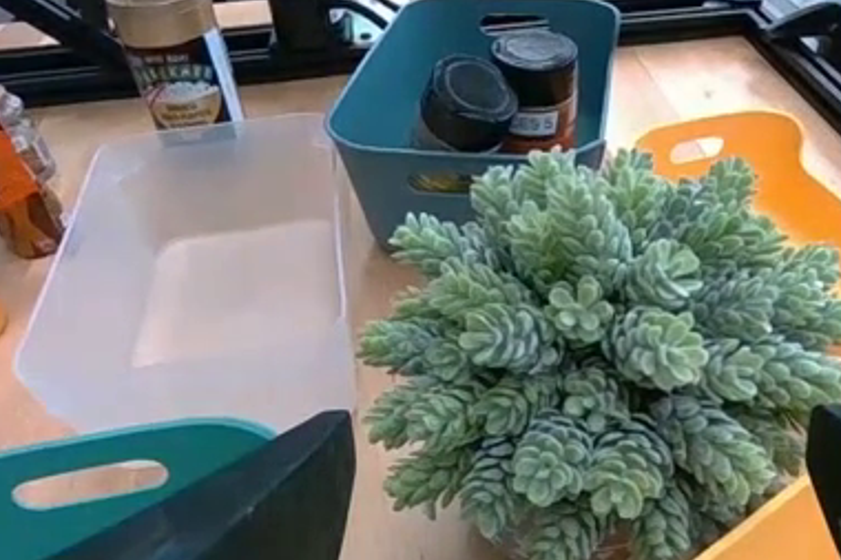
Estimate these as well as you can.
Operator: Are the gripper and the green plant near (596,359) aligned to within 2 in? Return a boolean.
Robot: True
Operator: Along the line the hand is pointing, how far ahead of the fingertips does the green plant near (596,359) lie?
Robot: Approximately 3 in
